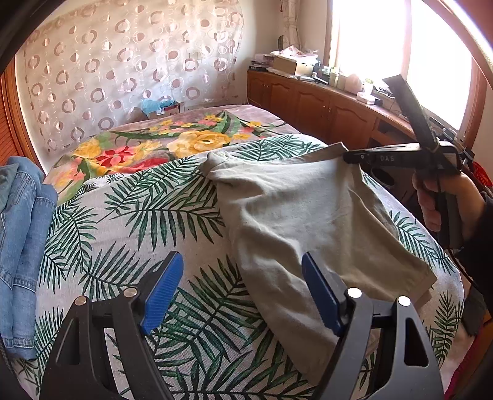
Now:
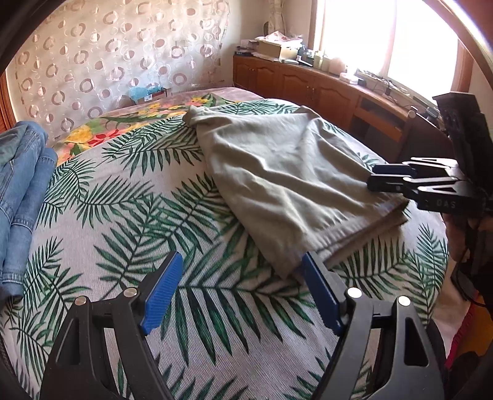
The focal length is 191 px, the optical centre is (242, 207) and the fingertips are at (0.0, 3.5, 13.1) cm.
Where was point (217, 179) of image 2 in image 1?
[245, 276]
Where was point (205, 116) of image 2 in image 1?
[228, 171]
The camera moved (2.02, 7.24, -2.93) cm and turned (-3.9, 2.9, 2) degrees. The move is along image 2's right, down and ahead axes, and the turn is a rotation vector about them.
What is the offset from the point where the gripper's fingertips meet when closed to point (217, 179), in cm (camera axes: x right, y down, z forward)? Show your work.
In image 1: (245, 276)
Lens distortion: small
Without the rotation = (245, 276) rotated by (3.9, -2.9, -2) degrees = (237, 262)
Parallax in y = 262 − 179 = 83 px
Pixels from centre = 262 − 207 = 55 px
Depth = (focal length × move down − pixels from centre × move ahead) ÷ parallax = (191 × 7.24 − 55 × (-2.93)) ÷ 83 = (1382.84 − (-161.15)) ÷ 83 = 1543.99 ÷ 83 = 18.6 cm
Right of the camera = (x − centre x) × depth ÷ focal length = (217 − 242) × 18.6 ÷ 191 = -2.4 cm
Down from the camera = (y − centre y) × depth ÷ focal length = (179 − 207) × 18.6 ÷ 191 = -2.7 cm
Offset = (right, down, depth) − fingertips = (-2.4, -2.7, 18.6) − (0.0, 3.5, 13.1) = (-2.4, -6.2, 5.5) cm
Is that point where the fingertips would close? no
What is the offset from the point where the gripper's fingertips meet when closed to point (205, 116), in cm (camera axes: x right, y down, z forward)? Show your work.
In image 1: (228, 171)
Lens distortion: too large to triangulate
Estimated depth ≈ 24.2 cm
Right of the camera ≈ -5.0 cm
Down from the camera ≈ -12.7 cm
Offset = (right, down, depth) − fingertips = (-5.0, -12.7, 24.2) − (0.0, 3.5, 13.1) = (-5.0, -16.2, 11.1) cm
Is that point where the fingertips would close? no
